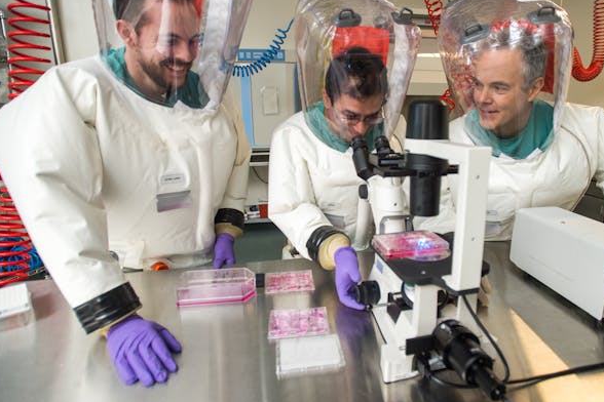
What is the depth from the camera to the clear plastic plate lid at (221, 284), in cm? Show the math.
Opposite edges: (177, 289), (256, 283)
Real size parallel to the image plane ≈ 19.0 cm
Size in pixels = sqrt((256 - 177)^2 + (289 - 283)^2) = 79 px
Focal length ≈ 350 px
Distance from the camera = focal length * real size / size in pixels = 350 * 19.0 / 79 = 84.2 cm
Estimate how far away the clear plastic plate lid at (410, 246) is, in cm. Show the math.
Opposite edges: (373, 246), (449, 246)
Real size parallel to the image plane ≈ 13.5 cm
Size in pixels = 449 - 373 = 76 px
Distance from the camera = focal length * real size / size in pixels = 350 * 13.5 / 76 = 62.2 cm
